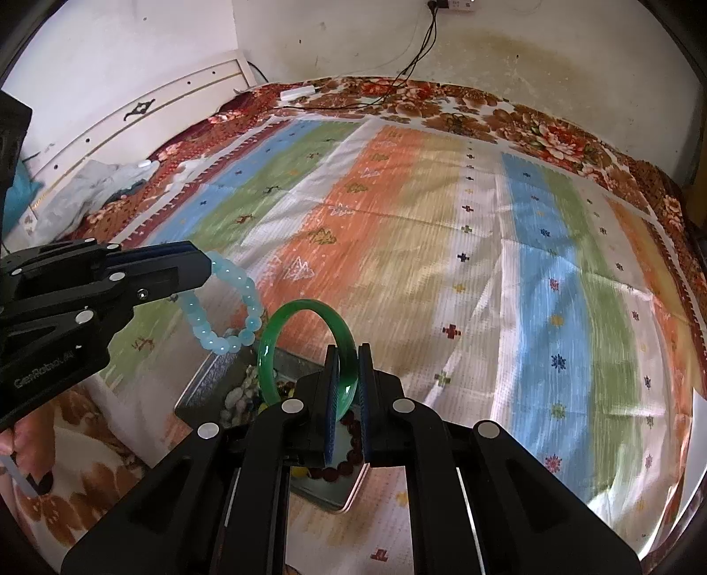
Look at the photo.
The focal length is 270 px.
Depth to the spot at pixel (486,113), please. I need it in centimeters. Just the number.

67.8

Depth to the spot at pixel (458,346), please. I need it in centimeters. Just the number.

25.6

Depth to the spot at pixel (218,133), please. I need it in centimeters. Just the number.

70.1

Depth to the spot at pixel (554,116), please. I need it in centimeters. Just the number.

62.0

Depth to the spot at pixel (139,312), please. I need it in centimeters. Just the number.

28.9

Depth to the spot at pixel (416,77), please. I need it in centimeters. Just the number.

77.7

